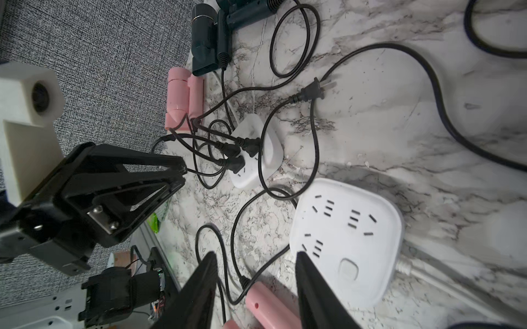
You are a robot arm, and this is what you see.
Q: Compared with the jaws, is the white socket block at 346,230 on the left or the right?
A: right
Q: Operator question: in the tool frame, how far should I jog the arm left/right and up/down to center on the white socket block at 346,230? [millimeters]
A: 88 millimeters right / 51 millimeters down
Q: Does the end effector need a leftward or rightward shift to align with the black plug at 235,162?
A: left
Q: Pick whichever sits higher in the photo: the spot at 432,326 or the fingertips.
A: the fingertips
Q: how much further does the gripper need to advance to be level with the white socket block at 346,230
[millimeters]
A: approx. 72 millimeters
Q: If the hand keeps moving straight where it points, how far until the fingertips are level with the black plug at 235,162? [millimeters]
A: approx. 191 millimeters
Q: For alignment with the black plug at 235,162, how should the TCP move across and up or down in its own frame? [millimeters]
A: 36 millimeters left / 43 millimeters down
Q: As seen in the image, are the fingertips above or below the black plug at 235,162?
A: below
